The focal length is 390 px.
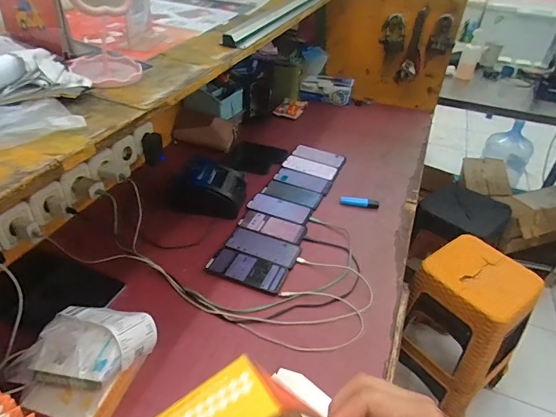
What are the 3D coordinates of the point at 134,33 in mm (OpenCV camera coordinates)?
(-257, -312, 699)

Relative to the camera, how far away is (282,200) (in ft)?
3.519

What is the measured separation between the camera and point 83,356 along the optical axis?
0.581 meters

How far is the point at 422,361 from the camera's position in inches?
52.37

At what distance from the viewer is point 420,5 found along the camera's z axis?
1.478 metres

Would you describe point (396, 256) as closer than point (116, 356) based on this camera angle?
No

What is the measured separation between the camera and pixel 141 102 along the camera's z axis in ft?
1.769

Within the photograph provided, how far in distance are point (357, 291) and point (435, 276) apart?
0.497 m

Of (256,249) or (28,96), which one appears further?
(256,249)

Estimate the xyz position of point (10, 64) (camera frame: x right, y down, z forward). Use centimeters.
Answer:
(-31.9, -17.2, 46.5)

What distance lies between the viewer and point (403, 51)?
1.555 metres

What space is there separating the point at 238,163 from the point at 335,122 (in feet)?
1.648

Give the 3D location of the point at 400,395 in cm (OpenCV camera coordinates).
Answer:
(8.0, 12.3, 25.7)

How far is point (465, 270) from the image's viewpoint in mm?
1253

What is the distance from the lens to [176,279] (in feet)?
2.741

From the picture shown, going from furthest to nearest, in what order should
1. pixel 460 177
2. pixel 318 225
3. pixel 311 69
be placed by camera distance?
pixel 460 177 > pixel 311 69 > pixel 318 225

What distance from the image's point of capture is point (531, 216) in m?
1.950

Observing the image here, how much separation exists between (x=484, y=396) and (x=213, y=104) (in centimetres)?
148.5

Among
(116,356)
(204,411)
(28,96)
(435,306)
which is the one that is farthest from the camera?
(435,306)

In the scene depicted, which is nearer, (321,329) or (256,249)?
(321,329)

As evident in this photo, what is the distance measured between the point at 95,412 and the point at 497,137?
8.906ft

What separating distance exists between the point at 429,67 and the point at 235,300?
1243mm

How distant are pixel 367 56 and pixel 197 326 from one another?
1.385 metres
